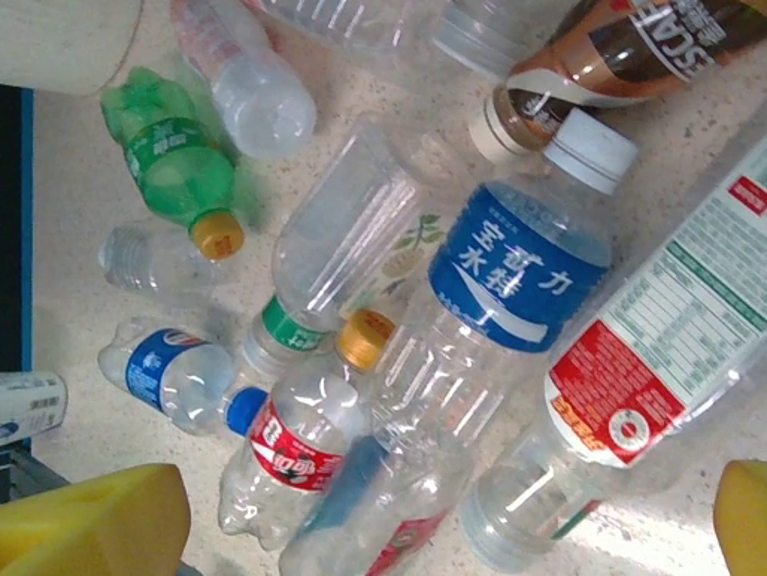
Query: Is the green bottle at (181, 173) too wide for fingers limited to a 4 cm opening?
Result: yep
Query: What is the camera-frame offset (left/right, up/down, forward/back) of the white-labelled bottle at (264, 103) relative to the green bottle at (181, 173)? Give it in cm.
Result: right 7.2, then up 2.7, then back 5.9
